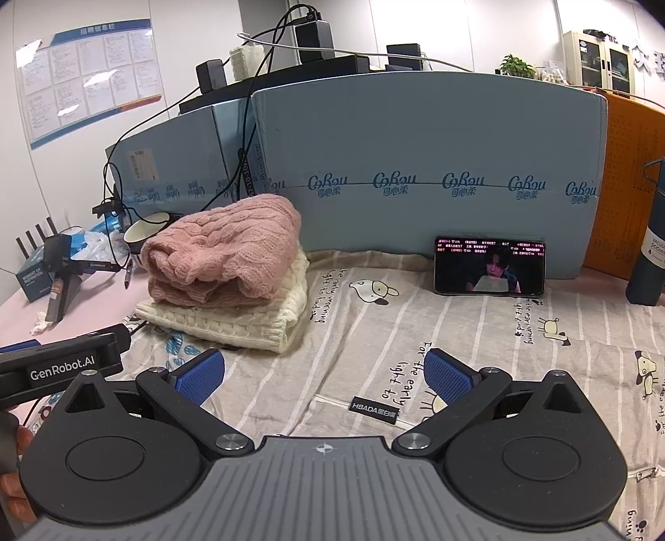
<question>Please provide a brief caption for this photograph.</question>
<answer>Robotic gripper facing a cloth-covered table</answer>
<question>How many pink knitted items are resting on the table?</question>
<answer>One</answer>
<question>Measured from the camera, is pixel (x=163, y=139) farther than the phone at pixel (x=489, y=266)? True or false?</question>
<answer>True.</answer>
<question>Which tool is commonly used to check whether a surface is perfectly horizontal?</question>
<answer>A spirit level</answer>
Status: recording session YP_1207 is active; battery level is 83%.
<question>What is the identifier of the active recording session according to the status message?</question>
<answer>The active recording session is YP_1207.</answer>
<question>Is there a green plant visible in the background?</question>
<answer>Yes</answer>
